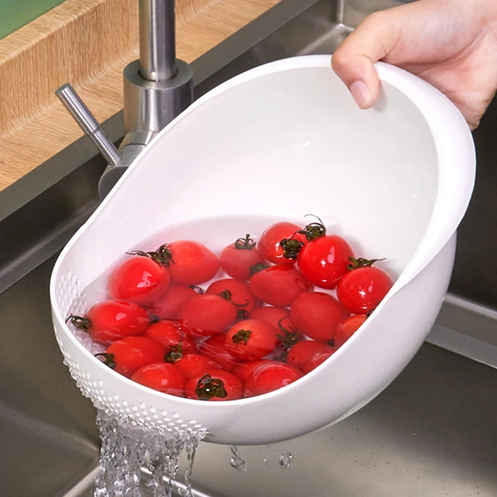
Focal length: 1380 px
Prompt: Tell me how long the red cherry tomato seen at (112,320) is, end to end.
(a) 45mm
(b) 21mm
Response: a

Prompt: How wide is the lever handle seen at (88,123), so I know how far to open the claw? A rough figure will do.
Response: 11mm

Prompt: What's the minimum gripper opening that fits around the faucet base?
(a) 21mm
(b) 47mm
(c) 31mm
Response: b

Prompt: What depth would a depth sensor at the camera report for the lever handle seen at (88,123)?
(a) 1384mm
(b) 881mm
(c) 3418mm
(d) 2175mm
Response: b

Prompt: If you measured from the camera, would the red cherry tomato seen at (112,320) or the white plastic colander be closer?
(a) the red cherry tomato
(b) the white plastic colander
Response: a

Prompt: 450mm wide hole, the white plastic colander pass or not
(a) No
(b) Yes
Response: b

